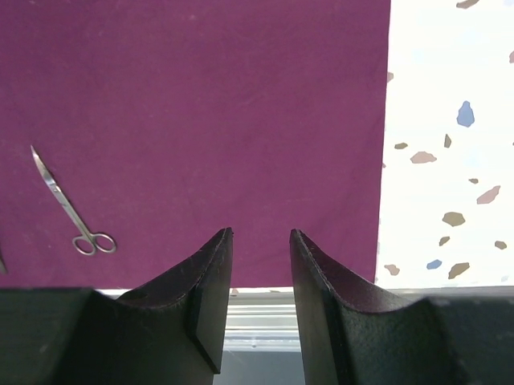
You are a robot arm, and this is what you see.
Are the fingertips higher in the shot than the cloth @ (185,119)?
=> no
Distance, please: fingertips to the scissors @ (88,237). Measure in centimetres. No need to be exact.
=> 28cm
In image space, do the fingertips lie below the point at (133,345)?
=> no
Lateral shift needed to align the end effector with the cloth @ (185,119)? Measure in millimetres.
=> 65mm left
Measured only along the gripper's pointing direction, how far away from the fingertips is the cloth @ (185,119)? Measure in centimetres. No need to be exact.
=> 14cm
